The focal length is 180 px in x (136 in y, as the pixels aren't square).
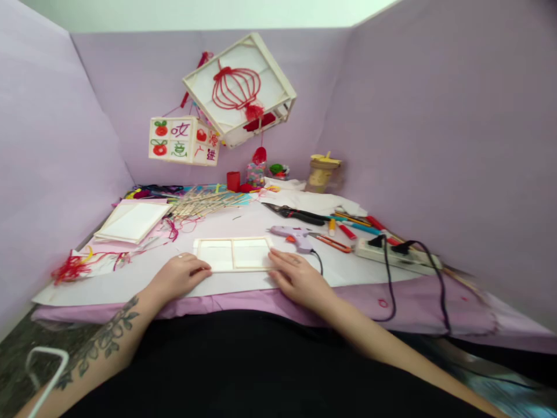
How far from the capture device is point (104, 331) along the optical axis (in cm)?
19.9

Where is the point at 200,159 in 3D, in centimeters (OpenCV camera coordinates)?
(-22.2, -19.2, 49.2)

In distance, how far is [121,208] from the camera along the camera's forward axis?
0.451 m

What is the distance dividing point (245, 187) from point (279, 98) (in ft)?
1.281

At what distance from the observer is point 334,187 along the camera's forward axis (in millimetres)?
707

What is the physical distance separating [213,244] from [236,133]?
49.3 centimetres

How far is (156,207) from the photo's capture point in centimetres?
47.9

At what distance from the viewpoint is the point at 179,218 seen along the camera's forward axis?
1.648 feet

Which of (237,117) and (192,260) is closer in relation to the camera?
(192,260)

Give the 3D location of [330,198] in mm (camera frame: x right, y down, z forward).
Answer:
(156, -47, 676)

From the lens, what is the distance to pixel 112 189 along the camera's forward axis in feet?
1.594

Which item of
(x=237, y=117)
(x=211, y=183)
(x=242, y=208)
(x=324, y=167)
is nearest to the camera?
(x=237, y=117)

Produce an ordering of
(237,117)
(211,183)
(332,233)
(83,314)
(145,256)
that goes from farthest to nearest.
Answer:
1. (211,183)
2. (332,233)
3. (237,117)
4. (145,256)
5. (83,314)

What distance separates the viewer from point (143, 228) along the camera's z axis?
39.4cm

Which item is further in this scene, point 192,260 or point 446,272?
point 446,272

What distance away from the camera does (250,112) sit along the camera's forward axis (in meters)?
0.424

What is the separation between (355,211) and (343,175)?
168 mm

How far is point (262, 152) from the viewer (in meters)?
0.592

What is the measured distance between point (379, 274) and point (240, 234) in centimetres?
30.1

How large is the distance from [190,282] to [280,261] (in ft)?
0.573

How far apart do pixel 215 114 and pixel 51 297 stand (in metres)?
0.609

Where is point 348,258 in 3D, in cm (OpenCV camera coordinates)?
(13.9, 14.2, 45.9)

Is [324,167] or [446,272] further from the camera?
[324,167]
